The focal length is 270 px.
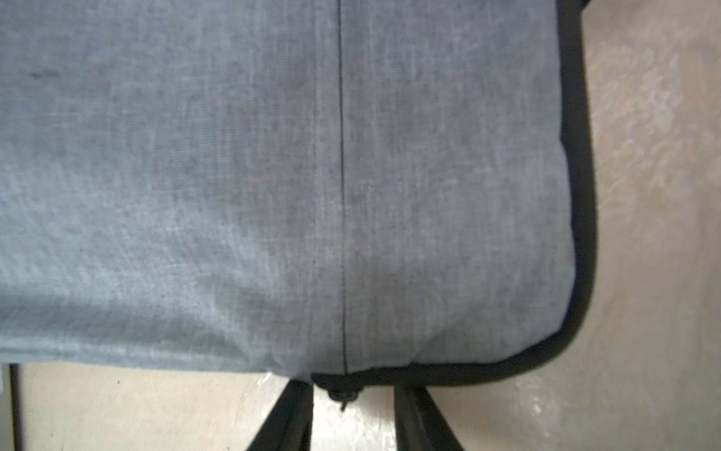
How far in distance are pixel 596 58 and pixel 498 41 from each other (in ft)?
0.15

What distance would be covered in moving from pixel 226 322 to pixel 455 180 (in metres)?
0.09

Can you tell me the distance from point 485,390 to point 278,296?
8.7cm

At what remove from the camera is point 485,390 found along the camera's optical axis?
106 mm

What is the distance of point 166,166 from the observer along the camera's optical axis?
0.278 ft

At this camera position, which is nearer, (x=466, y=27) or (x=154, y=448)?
(x=466, y=27)

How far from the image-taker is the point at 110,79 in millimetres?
92

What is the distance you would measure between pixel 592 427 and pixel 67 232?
0.639 ft

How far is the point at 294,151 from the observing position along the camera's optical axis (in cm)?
8.5

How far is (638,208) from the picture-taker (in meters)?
0.10

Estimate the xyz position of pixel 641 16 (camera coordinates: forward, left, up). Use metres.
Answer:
(0.103, -0.104, 0.072)

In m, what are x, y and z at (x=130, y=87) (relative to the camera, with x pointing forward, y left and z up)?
(0.090, 0.078, 0.043)

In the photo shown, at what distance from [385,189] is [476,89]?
4.1cm

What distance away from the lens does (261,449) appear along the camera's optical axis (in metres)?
0.06

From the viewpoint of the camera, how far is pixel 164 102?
0.287 feet

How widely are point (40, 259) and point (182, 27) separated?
0.295 feet

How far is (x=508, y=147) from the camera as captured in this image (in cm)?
8.6

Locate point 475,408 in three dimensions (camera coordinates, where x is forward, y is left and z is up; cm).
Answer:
(10.7, -4.5, -6.7)

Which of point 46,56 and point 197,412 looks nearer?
point 46,56

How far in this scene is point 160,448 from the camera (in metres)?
0.13

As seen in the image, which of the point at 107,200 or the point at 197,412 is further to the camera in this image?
the point at 197,412
